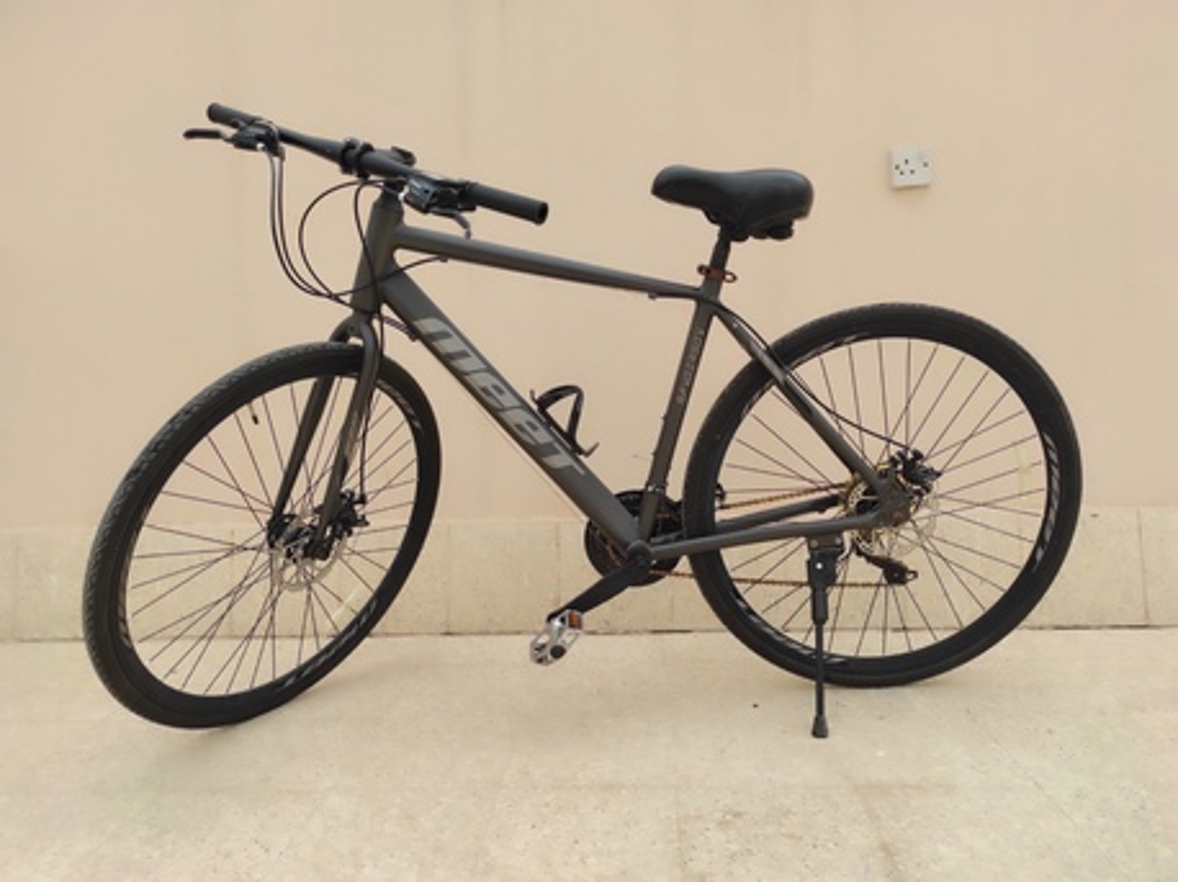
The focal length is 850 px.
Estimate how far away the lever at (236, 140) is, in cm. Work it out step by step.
Edges: (183, 131), (283, 149)
True size ≈ 16.2 cm
Size in the image = sqrt((283 - 183)^2 + (149 - 131)^2) = 102 px
Depth = focal length * true size / size in the image = 850 * 16.2 / 102 = 135.0 cm
